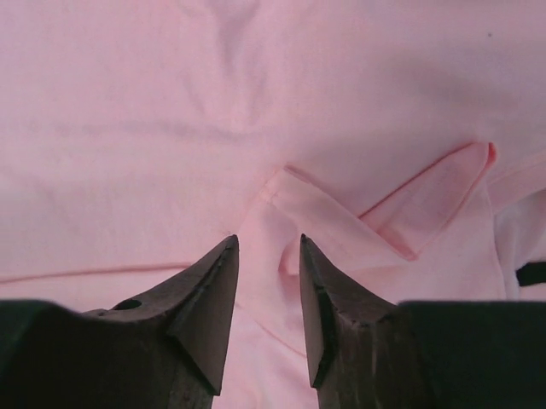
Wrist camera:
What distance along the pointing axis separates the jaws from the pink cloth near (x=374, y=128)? 0.069 metres from the fingertips.
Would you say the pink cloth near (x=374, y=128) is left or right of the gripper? Right!
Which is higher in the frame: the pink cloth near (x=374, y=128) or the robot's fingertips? The pink cloth near (x=374, y=128) is higher in the frame.
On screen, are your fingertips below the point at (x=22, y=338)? No.
